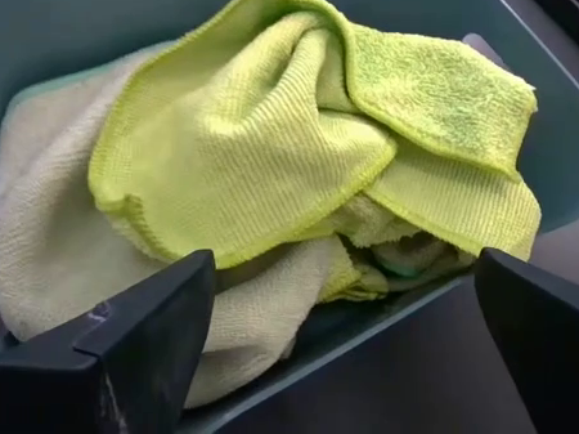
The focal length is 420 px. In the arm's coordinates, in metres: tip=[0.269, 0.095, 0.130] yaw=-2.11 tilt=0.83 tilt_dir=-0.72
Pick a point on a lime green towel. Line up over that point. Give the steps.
Lime green towel: at (292, 112)
Going straight down, the gripper lands at: (311, 321)
Error right in the image ≈ -0.018 m
Error up in the image ≈ 0.056 m
Image right, in the arm's axes = (cos(yaw), sin(yaw)) = (cos(-2.11), sin(-2.11)) = (-0.513, -0.858)
Image up, in the arm's axes = (-sin(yaw), cos(yaw)) = (0.858, -0.513)
Move = error right × image right + error up × image up = -0.018 × (-0.513, -0.858) + 0.056 × (0.858, -0.513) = (0.057, -0.013) m
Target = tip + move = (0.269, 0.095) + (0.057, -0.013) = (0.326, 0.082) m
Length of the move = √(0.057² + (-0.013)²) = 0.058 m
Lined up before the move (within 0.02 m)? 0.058 ≥ 0.02, so no
